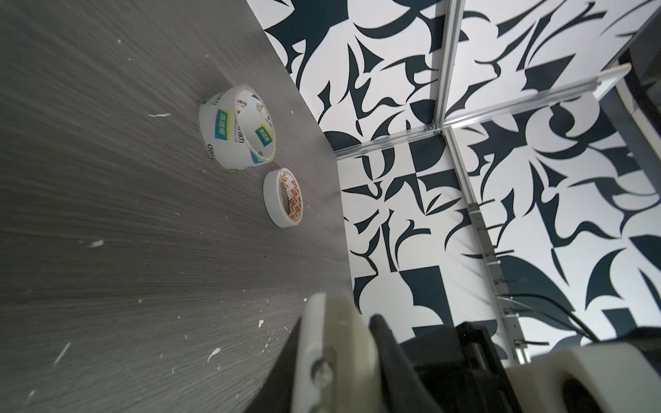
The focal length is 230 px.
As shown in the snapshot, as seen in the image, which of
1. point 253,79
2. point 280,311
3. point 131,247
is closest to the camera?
point 131,247

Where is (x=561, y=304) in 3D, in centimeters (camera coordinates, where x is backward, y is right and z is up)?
(-65.8, 63.4, -28.6)

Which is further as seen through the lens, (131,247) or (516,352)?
(516,352)

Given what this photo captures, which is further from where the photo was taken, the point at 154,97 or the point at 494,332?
the point at 494,332

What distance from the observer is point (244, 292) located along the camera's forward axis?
275mm

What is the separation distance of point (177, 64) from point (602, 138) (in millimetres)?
1153

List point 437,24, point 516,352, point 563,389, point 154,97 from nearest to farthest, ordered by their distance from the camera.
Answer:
point 563,389 → point 154,97 → point 437,24 → point 516,352

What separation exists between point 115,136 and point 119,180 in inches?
1.28

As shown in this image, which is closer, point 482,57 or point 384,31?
point 384,31

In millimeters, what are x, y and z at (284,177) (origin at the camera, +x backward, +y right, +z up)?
(-414, -97, 33)

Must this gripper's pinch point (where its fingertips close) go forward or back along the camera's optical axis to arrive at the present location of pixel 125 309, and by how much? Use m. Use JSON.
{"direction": "forward", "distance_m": 0.065}

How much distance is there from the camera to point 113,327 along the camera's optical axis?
0.15 meters

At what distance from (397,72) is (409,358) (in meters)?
0.71

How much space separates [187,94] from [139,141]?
3.31 inches

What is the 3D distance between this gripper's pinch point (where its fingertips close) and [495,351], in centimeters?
11.1

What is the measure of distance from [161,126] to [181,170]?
0.131 feet

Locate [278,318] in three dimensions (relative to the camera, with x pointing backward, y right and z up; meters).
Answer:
(-0.329, -0.086, -0.162)

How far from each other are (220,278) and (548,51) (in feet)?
3.21

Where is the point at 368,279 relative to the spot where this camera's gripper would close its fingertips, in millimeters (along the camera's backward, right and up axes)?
(-732, 109, -225)

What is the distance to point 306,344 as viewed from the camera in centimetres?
7.1

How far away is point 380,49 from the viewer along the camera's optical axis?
0.61 m

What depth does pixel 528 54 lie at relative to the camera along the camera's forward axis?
26.38 inches

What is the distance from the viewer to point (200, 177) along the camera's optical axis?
24.5 centimetres

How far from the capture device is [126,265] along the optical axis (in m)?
0.16

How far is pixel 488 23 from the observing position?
0.57 m

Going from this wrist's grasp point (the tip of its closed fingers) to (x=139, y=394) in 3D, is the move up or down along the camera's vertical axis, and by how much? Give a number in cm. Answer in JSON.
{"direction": "down", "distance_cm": 7.5}

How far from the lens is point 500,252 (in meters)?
0.74
